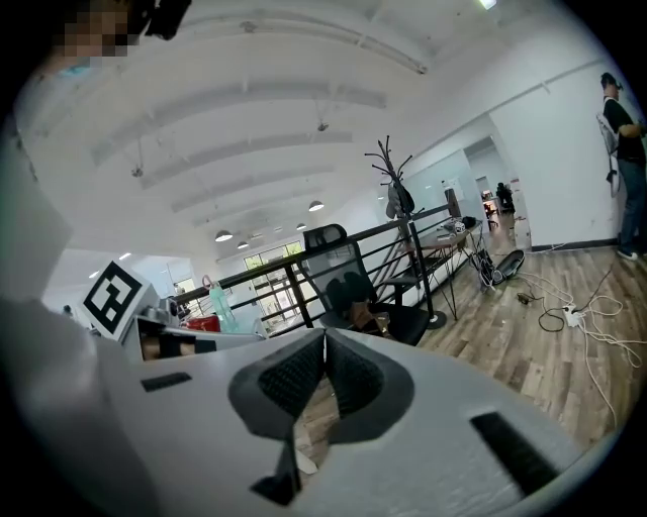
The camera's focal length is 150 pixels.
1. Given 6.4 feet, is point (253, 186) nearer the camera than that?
No
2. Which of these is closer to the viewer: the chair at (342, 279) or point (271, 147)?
chair at (342, 279)
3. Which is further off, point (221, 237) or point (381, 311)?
point (221, 237)
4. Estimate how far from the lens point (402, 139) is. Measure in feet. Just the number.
8.4
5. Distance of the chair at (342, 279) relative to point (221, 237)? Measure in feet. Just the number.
14.7
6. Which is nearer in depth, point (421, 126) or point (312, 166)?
point (421, 126)
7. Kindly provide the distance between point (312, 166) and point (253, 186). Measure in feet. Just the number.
6.3
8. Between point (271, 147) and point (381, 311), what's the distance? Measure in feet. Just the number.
13.2
